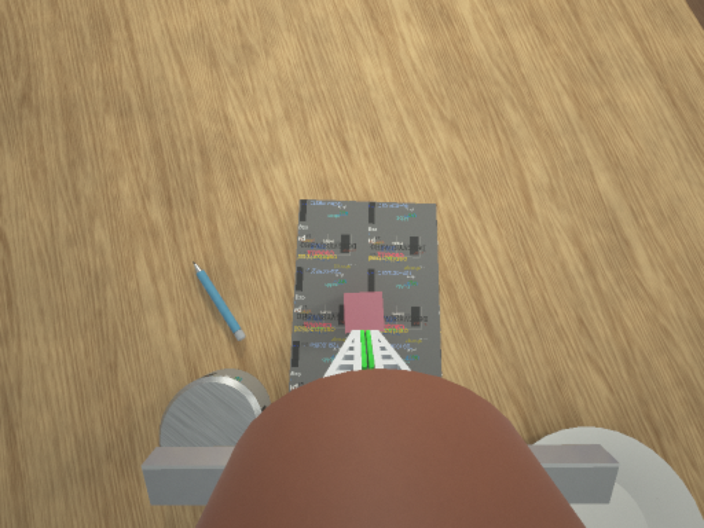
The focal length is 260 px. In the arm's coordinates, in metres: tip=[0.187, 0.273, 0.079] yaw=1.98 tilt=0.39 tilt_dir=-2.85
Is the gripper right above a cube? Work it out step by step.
Cube: at (363, 311)
Spot straight below the gripper: (356, 323)
Offset right in the image ≈ 0.007 m
Offset up in the image ≈ 0.010 m
Image right, in the arm's axes = (cos(yaw), sin(yaw)) = (cos(1.98), sin(1.98)) = (-0.398, 0.917)
Image up, in the arm's axes = (-sin(yaw), cos(yaw)) = (-0.917, -0.398)
Move = offset right × image right + offset up × image up = 0.007 × (-0.398, 0.917) + 0.010 × (-0.917, -0.398) = (-0.012, 0.002) m
New position = tip + move = (0.187, 0.273) + (-0.012, 0.002) = (0.175, 0.275) m
Length of the move = √((-0.012)² + 0.002²) = 0.012 m
Lined up (within 0.02 m)? 0.012 < 0.02, so yes
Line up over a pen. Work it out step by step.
Pen: at (219, 303)
Spot straight below the gripper: (356, 323)
Offset right in the image ≈ -0.132 m
Offset up in the image ≈ 0.018 m
Image right, in the arm's axes = (cos(yaw), sin(yaw)) = (cos(1.98), sin(1.98)) = (-0.398, 0.917)
Image up, in the arm's axes = (-sin(yaw), cos(yaw)) = (-0.917, -0.398)
Move = offset right × image right + offset up × image up = -0.132 × (-0.398, 0.917) + 0.018 × (-0.917, -0.398) = (0.036, -0.128) m
New position = tip + move = (0.187, 0.273) + (0.036, -0.128) = (0.223, 0.145) m
Length of the move = √(0.036² + (-0.128)²) = 0.133 m
Lined up already (within 0.02 m)? 0.133 ≥ 0.02, so no
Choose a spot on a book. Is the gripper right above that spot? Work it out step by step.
Book: at (365, 263)
Spot straight below the gripper: (356, 323)
Offset right in the image ≈ 0.012 m
Offset up in the image ≈ 0.057 m
Image right, in the arm's axes = (cos(yaw), sin(yaw)) = (cos(1.98), sin(1.98)) = (-0.398, 0.917)
Image up, in the arm's axes = (-sin(yaw), cos(yaw)) = (-0.917, -0.398)
Move = offset right × image right + offset up × image up = 0.012 × (-0.398, 0.917) + 0.057 × (-0.917, -0.398) = (-0.057, -0.012) m
New position = tip + move = (0.187, 0.273) + (-0.057, -0.012) = (0.130, 0.261) m
Length of the move = √((-0.057)² + (-0.012)²) = 0.058 m
Lined up (within 0.02 m)? 0.058 ≥ 0.02, so no
